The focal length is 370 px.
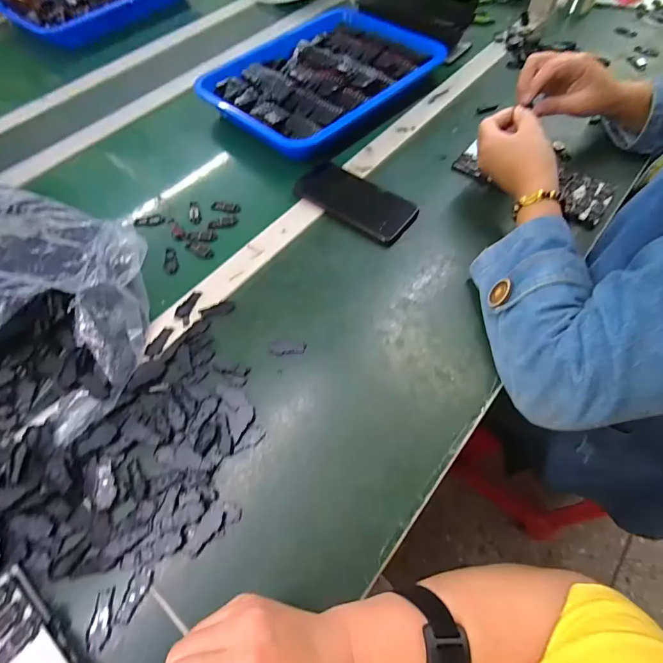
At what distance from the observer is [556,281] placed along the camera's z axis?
334 mm

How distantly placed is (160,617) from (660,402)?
418 mm

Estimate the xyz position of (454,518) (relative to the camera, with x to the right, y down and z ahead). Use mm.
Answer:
(331, 503, 988)

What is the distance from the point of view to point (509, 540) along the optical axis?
96.2cm

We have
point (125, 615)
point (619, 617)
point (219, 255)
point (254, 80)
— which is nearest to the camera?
point (619, 617)

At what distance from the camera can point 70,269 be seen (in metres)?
0.394

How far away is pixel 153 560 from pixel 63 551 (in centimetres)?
8.0

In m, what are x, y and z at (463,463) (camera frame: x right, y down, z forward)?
(0.314, 0.314, 0.873)

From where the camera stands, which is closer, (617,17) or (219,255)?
(219,255)

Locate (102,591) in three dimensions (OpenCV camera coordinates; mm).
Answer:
(-183, 207, 293)

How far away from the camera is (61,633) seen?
10.94 inches

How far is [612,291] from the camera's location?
289 millimetres

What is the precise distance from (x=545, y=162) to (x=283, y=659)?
0.484 m

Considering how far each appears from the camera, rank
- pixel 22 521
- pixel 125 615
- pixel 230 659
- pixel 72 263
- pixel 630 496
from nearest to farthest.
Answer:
pixel 230 659 → pixel 125 615 → pixel 22 521 → pixel 72 263 → pixel 630 496

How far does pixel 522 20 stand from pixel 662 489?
0.873 metres

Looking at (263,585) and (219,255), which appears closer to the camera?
(263,585)

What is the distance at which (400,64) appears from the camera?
61.7cm

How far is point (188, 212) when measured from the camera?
50.4cm

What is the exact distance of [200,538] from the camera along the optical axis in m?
0.307

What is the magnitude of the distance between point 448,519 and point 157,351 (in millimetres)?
912

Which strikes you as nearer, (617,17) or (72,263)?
(72,263)

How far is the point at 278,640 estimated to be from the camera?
20.6 cm

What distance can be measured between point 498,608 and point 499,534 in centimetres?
85.4
